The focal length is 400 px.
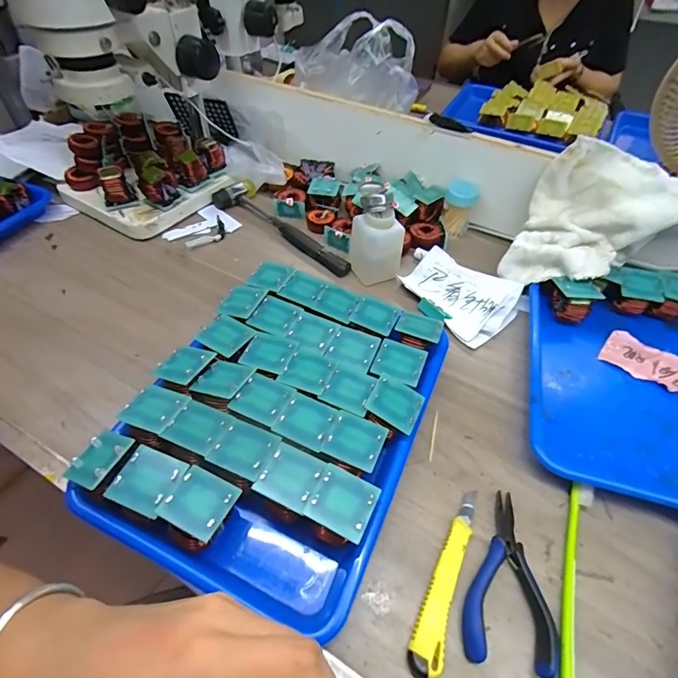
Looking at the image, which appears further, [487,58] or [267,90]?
[487,58]

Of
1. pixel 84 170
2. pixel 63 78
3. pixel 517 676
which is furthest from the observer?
pixel 84 170

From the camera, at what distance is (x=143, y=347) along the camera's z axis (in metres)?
0.47

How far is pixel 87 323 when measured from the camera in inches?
19.36

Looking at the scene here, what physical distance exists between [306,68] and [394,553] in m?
0.76

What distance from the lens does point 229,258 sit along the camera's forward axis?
58.5 centimetres

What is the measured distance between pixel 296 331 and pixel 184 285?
0.703ft

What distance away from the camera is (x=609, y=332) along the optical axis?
0.51m

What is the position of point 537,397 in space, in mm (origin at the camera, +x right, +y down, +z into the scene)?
(201, 59, 408)

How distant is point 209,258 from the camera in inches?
23.01

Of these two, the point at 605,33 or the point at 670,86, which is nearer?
the point at 670,86

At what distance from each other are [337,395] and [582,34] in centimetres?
127.8

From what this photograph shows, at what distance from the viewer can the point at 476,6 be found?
1144 mm

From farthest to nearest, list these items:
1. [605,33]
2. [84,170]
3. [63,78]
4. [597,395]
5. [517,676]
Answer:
[605,33], [84,170], [63,78], [597,395], [517,676]

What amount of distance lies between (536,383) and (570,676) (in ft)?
0.79

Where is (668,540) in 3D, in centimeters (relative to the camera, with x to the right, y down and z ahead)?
(28.5, 17.5, 35.0)

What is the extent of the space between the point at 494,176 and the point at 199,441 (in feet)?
1.77

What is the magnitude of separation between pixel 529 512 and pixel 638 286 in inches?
13.18

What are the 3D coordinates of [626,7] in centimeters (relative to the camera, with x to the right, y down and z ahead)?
(72.7, -83.8, 102.2)

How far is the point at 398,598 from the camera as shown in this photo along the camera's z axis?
312 mm

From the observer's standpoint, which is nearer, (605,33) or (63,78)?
(63,78)

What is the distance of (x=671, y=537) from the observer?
1.151ft

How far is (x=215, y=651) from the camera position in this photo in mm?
153
